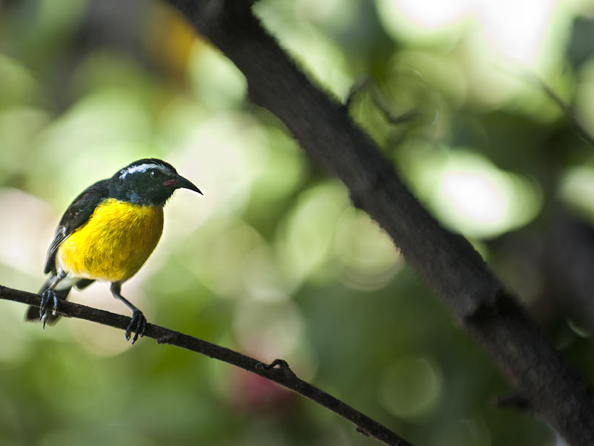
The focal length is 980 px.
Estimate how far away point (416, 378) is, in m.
0.530
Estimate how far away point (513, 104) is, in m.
0.575
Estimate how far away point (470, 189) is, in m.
0.536
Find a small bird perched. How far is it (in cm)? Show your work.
Location: (109, 235)
Edge pixels: (43, 323), (166, 162)
Span in the image = √((166 - 43)² + (323 - 162)²) = 203 px
True span ≈ 9.0 cm
Distance from the camera = focal length × true span / span in the image = 980 × 9.0 / 203 = 43.4 cm
